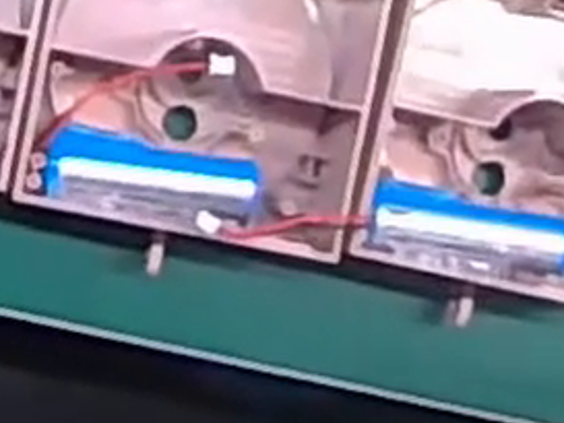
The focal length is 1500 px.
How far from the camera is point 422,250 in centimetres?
48.2

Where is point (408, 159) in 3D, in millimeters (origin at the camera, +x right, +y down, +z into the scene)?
(40, -17, 498)

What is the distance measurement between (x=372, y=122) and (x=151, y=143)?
0.236ft

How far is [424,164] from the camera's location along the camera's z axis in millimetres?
498

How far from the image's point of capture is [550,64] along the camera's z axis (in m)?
0.508

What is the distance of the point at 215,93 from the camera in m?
0.481

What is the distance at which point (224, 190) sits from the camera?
0.467 m

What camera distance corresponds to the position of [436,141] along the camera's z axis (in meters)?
0.497

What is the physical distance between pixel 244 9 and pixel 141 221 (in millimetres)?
78

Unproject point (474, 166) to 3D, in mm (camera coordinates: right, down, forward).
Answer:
(62, -15, 501)

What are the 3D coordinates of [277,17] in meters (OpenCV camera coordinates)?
(-0.001, -0.062, 0.486)

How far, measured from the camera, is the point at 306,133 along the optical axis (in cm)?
48.9

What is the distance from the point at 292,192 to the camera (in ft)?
1.606

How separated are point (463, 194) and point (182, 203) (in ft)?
0.308

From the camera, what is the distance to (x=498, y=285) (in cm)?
48.3

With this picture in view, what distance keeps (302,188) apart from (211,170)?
3.7 centimetres
